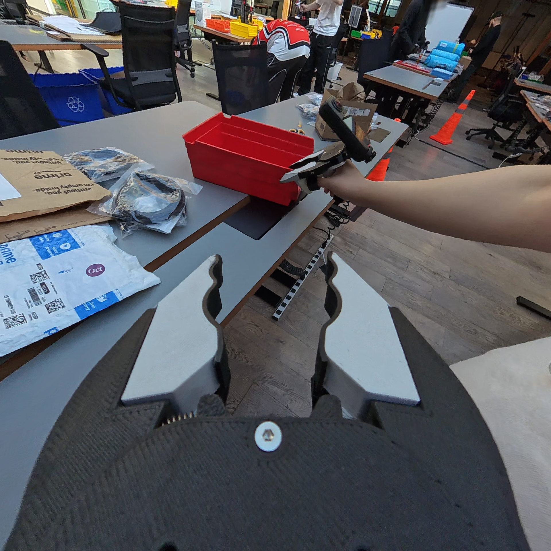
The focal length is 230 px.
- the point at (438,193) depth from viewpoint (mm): 377
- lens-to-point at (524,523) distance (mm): 165
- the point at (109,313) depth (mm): 350
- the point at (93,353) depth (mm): 313
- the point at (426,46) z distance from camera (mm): 3666
